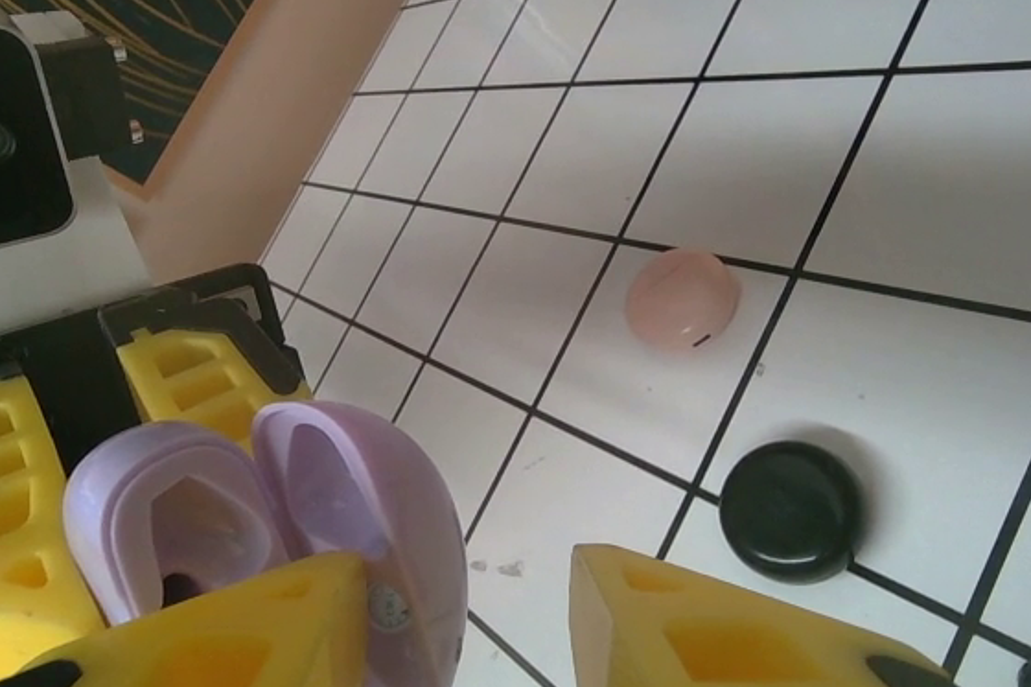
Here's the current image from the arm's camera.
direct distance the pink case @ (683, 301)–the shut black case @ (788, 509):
3.9 in
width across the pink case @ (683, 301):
1.8 in
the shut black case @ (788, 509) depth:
9.7 in
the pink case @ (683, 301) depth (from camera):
12.3 in
